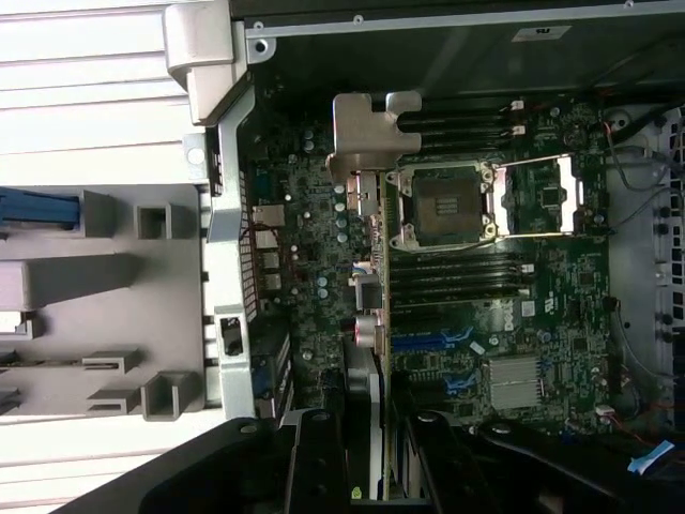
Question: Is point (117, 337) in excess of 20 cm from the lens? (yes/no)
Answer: yes

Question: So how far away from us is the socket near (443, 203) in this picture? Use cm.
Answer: Roughly 36.0 cm.

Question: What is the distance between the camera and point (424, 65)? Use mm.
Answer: 280 mm or so.

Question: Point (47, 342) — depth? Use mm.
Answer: Looks like 376 mm.

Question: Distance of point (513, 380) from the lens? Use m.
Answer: 0.368 m or so.

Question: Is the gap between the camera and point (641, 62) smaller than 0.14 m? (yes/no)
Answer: no

